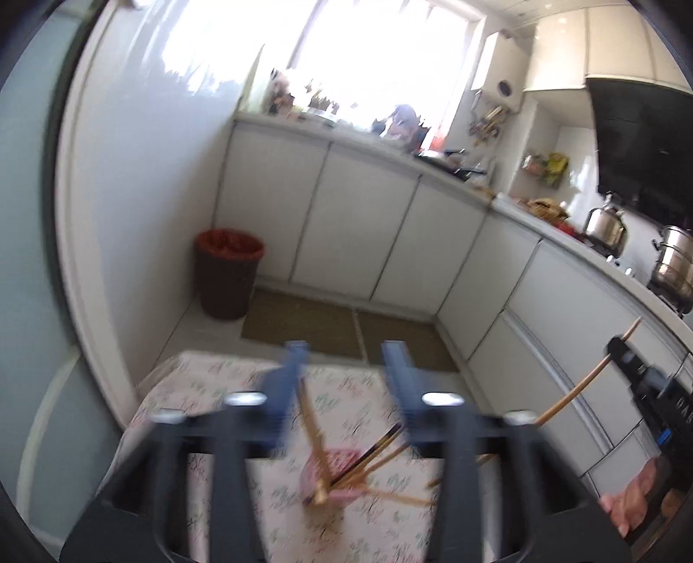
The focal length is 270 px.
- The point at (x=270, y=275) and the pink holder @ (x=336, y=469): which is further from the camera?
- The point at (x=270, y=275) is further away.
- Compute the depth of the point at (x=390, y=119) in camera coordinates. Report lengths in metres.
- The camera is 1.40m from the point at (x=390, y=119).
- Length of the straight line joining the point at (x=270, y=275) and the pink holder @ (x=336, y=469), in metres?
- It comes to 0.99m.
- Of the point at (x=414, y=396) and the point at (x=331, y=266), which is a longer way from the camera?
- I think the point at (x=331, y=266).
